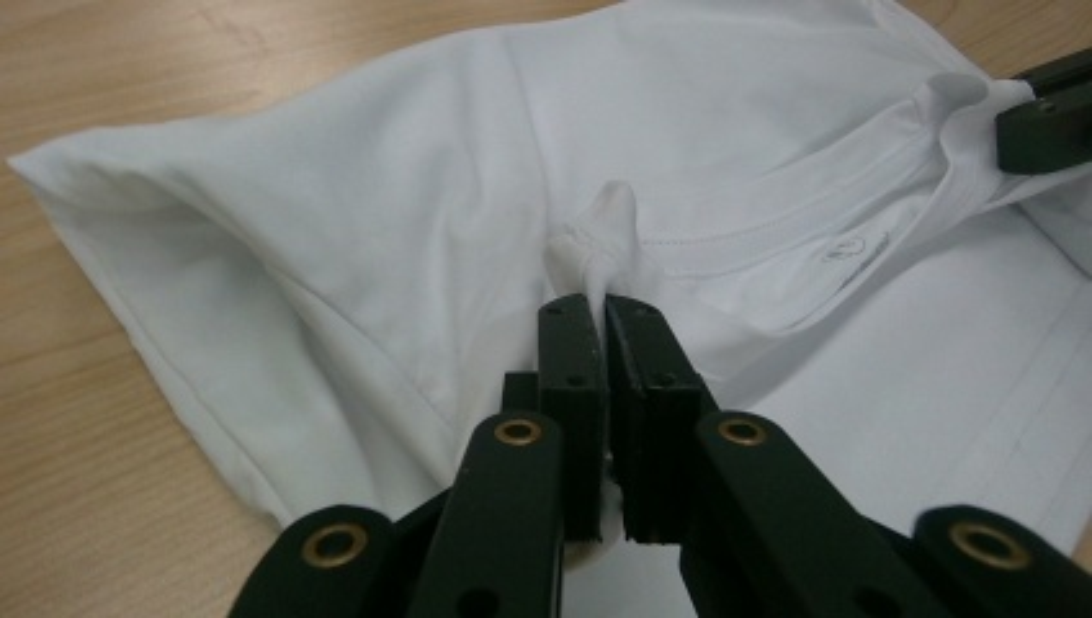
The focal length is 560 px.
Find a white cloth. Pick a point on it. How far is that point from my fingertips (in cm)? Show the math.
Where the fingertips would meet: pixel (593, 346), depth ≈ 11.4 cm
White cloth: pixel (712, 158), depth ≈ 18.4 cm
Forward = object depth - fingertip depth = 18.4 - 11.4 = 7.0 cm
Right of the fingertips ≈ 4.5 cm
Down from the fingertips ≈ -5.7 cm
Total distance = sqrt(forward^2 + right^2 + down^2) = sqrt(7.0^2 + 4.5^2 + (-5.7)^2) = 10.1 cm
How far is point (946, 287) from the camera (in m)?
0.173
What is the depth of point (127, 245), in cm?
12.1
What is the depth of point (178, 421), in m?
0.117
